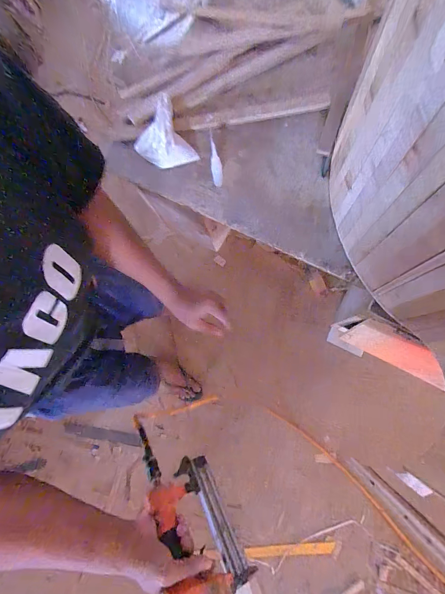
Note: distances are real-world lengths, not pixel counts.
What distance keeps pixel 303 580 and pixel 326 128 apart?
1548 mm

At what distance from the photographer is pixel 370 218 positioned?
0.415m

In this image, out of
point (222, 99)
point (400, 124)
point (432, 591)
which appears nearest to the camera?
point (400, 124)

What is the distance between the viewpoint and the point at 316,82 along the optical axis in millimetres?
631

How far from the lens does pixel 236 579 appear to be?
0.450 m

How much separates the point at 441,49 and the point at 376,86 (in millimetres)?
124

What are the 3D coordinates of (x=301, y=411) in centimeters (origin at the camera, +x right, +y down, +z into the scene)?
(34.5, 50.1, 122.9)

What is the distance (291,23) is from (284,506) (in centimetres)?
155.4

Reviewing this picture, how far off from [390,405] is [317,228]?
3.030 ft

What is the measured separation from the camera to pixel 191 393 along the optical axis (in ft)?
4.258

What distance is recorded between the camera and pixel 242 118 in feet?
2.041

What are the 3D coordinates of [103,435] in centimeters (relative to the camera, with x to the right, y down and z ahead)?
(-54.8, 64.1, 129.9)

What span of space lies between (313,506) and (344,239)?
1139mm

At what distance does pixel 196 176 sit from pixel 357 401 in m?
1.092

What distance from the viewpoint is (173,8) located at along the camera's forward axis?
72.20 inches

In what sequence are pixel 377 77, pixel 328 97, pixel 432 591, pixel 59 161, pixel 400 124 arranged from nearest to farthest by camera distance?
pixel 400 124
pixel 377 77
pixel 59 161
pixel 328 97
pixel 432 591

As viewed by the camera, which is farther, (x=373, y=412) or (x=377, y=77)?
(x=373, y=412)

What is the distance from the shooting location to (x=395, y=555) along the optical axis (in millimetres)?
1104

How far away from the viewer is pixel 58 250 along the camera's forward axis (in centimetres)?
28.1

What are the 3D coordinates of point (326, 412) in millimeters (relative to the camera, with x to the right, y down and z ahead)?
(442, 495, 1201)

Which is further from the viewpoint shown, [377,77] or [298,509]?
[298,509]

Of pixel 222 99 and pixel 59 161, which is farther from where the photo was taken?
pixel 222 99

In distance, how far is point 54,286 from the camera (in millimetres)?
283
